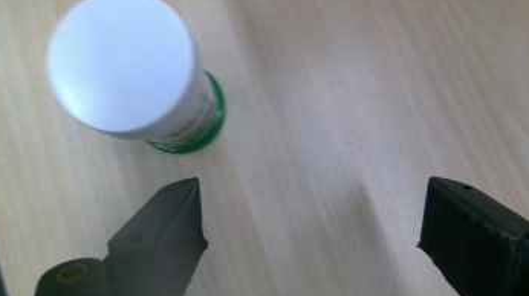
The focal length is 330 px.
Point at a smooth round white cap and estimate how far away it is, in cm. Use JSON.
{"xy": [124, 67], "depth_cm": 8.8}
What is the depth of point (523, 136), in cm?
14.3
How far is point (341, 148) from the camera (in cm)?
14.3
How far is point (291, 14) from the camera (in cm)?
14.6
